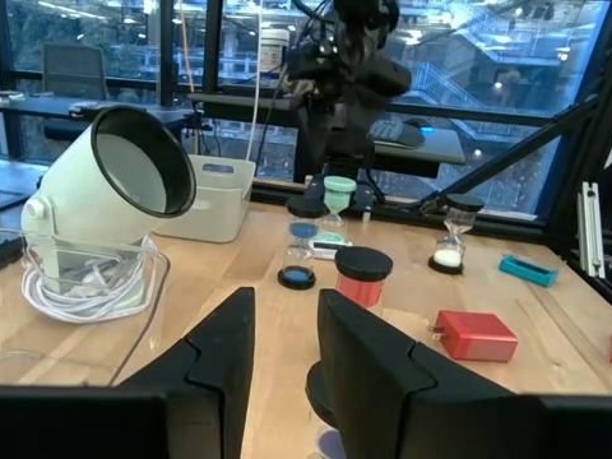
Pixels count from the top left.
Operator: In camera terms, does the TCP go up or down to point at the red plug block at 478,338?
Robot: down
Operator: right of the claw: the red plug block at 478,338?
Robot: yes
Operator: fingertips to the red plug block at 478,338, forward component along the tool axis only? [cm]
Robot: approx. 22.2 centimeters
